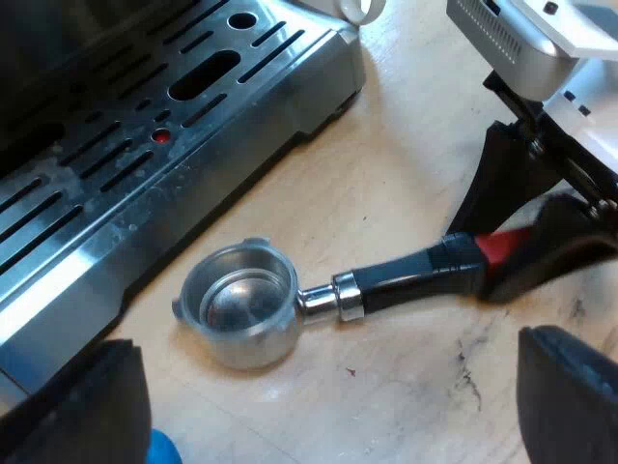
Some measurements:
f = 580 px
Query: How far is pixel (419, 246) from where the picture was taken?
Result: About 0.358m from the camera.
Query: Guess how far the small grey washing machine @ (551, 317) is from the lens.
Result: This image doesn't seem to have a small grey washing machine in it.
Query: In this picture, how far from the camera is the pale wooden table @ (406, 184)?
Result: Roughly 0.388m from the viewpoint.
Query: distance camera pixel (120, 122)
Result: Depth: 0.336m.
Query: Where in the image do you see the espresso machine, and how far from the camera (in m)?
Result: (145, 145), 0.325m
